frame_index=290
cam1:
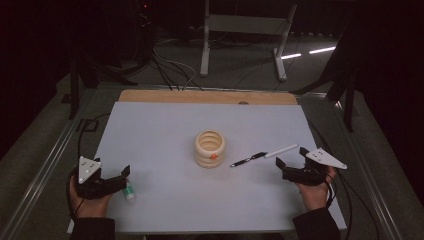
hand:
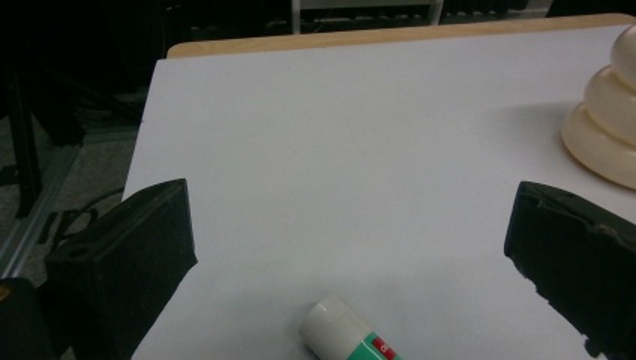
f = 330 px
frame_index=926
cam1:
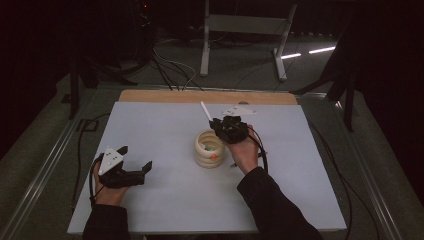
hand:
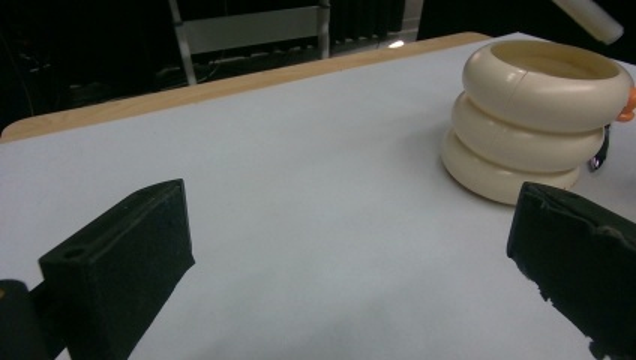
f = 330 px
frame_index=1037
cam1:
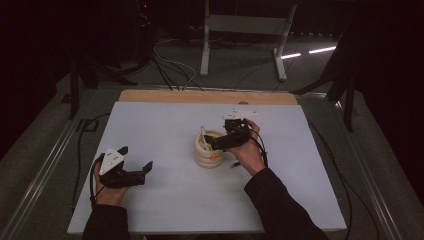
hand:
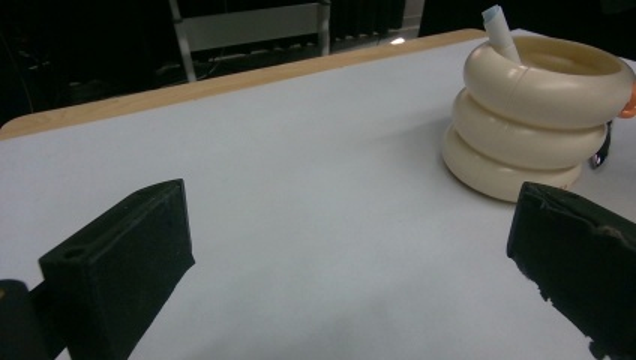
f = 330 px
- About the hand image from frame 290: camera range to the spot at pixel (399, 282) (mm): 189
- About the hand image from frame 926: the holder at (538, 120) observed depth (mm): 203
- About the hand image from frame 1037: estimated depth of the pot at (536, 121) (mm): 203
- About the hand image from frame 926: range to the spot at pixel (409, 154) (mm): 303
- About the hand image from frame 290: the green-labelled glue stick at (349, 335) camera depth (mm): 147
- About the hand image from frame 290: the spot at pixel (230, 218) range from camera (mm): 219
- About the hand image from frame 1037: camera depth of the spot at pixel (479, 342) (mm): 170
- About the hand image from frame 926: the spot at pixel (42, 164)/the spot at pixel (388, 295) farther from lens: spot at pixel (42, 164)
